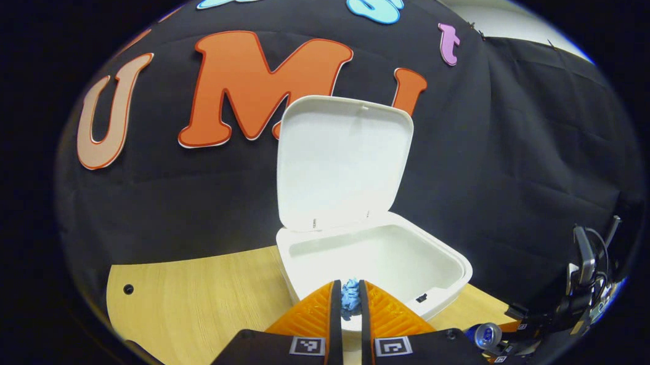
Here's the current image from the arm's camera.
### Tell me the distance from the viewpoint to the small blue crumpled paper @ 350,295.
It's 11.2 cm away.

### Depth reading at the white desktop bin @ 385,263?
Looks like 30.4 cm.

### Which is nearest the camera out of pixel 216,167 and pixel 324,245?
Pixel 324,245, by the look of it.

